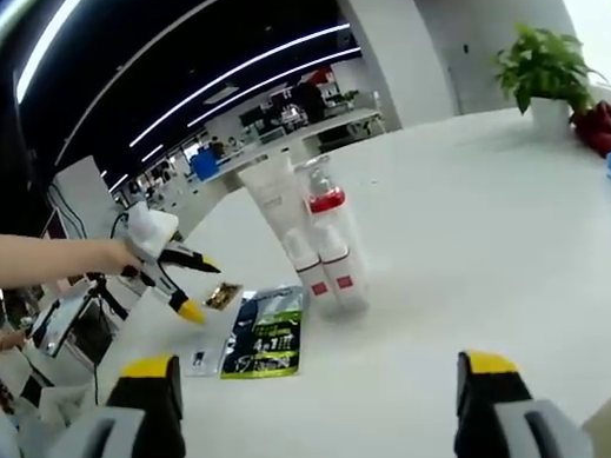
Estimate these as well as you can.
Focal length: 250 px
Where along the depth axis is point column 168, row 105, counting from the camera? Roughly 3.95 m.
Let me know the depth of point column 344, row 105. Roughly 3.40 m.
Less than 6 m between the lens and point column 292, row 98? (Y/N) Y
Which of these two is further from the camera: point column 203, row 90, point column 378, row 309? Point column 203, row 90 lies farther out.
